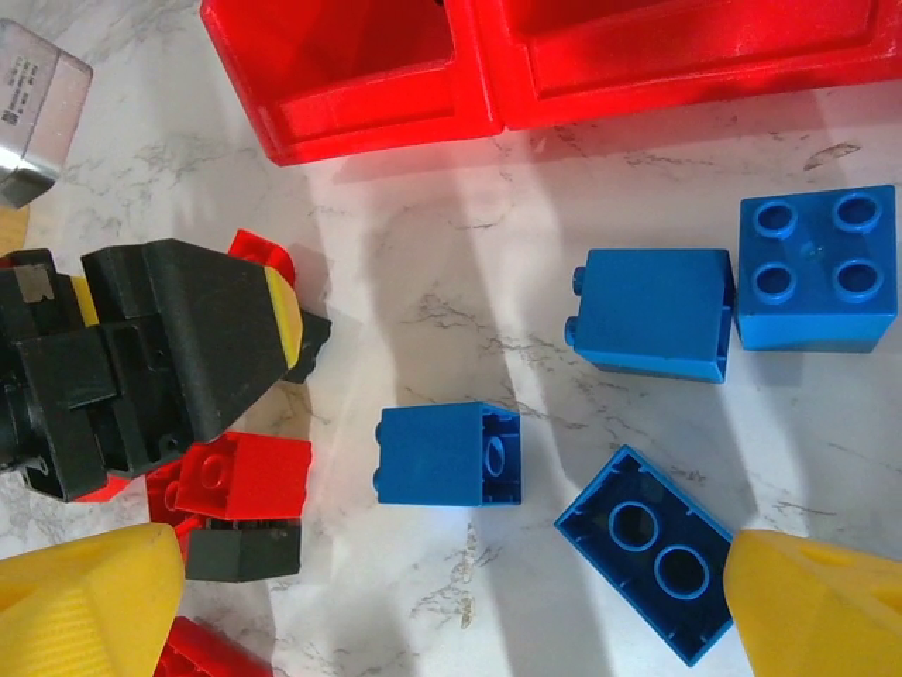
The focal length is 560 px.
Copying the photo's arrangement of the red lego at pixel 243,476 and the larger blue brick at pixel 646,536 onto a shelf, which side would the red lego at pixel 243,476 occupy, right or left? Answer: Left
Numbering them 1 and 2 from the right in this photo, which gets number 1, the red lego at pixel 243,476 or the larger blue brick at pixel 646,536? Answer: The larger blue brick
